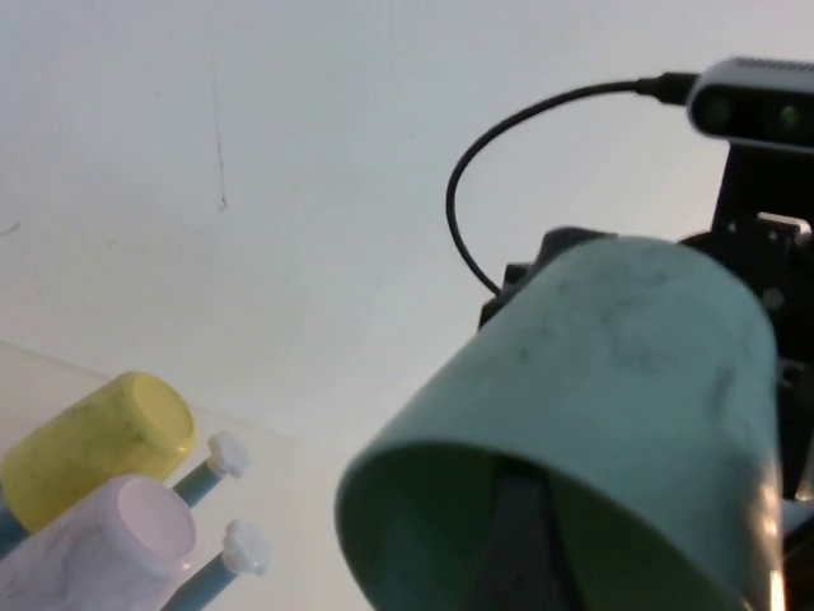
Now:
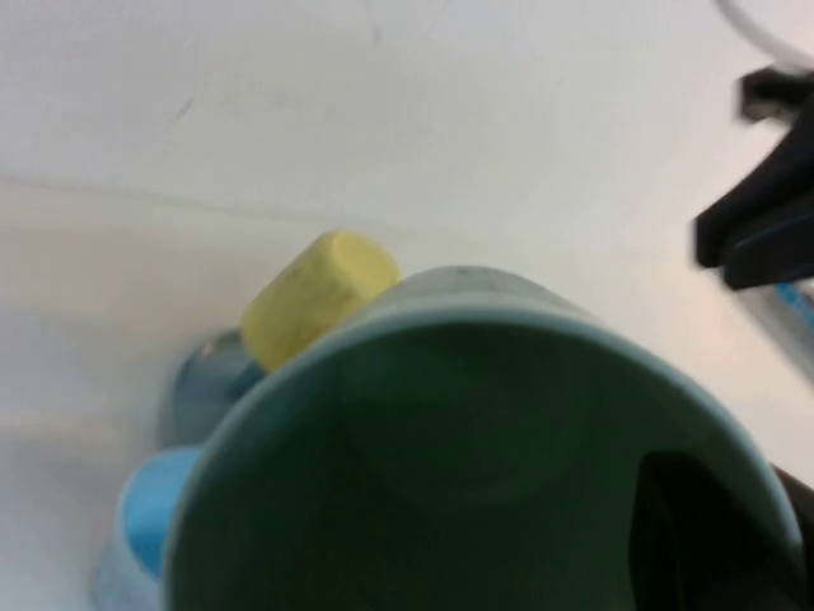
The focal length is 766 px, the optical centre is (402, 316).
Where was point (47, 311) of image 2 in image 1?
out of view
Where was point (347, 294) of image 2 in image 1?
[139, 436]
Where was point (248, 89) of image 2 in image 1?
[66, 234]
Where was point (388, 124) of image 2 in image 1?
[202, 297]
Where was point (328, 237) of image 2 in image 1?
[131, 376]
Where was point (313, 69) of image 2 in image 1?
[138, 229]
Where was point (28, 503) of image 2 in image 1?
out of view
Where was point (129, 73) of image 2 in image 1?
out of view
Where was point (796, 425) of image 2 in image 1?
out of view
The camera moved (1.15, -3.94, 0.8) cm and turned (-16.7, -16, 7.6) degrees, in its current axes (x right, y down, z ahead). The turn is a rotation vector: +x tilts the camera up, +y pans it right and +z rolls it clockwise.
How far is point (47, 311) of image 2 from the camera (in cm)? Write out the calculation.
Match in image 1: out of view, so can't triangulate
Depth ≈ 49.6 cm
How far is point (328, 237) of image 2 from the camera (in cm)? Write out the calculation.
Match in image 1: (131, 376)
Lens distortion: small
Corrected for the turn = (131, 376) rotated by (16.7, 16, -7.6) degrees = (349, 173)
Disparity in y = 173 - 237 = -64 px
Pixels from centre = 173 - 316 = -143 px
Depth = (focal length × move down - pixels from centre × move ahead) / disparity = (766 × (-3.94) - (-143) × 0.8) / (-64) = (-3018.04 - (-114.4)) / (-64) = -2903.64 / (-64) = 45.4 cm
